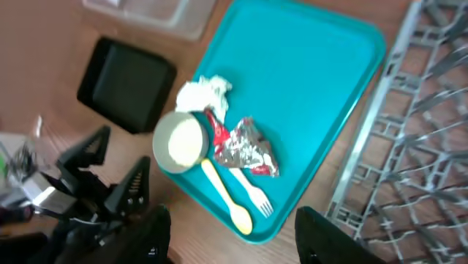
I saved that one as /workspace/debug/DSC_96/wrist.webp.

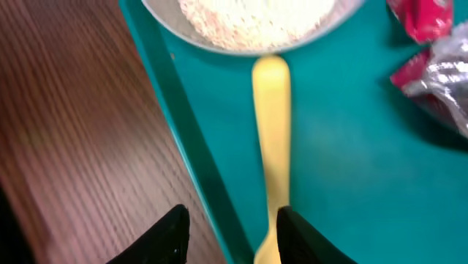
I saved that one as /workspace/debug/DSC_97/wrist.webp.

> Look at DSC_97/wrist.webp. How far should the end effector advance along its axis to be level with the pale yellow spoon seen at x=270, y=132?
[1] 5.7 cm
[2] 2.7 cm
[1]
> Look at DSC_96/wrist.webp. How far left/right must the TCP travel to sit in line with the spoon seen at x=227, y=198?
Left: 1.0 cm.
